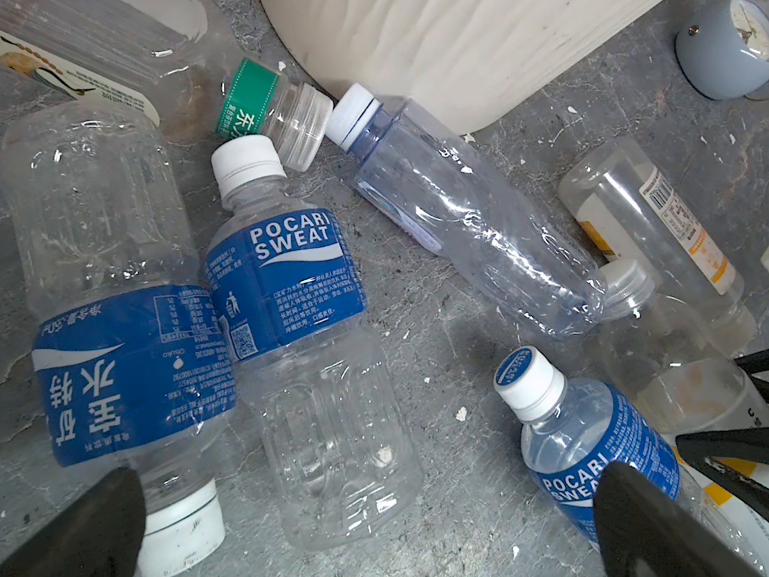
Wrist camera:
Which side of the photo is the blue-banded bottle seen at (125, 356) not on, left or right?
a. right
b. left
a
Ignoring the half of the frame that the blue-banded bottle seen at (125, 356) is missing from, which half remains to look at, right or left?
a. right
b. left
b
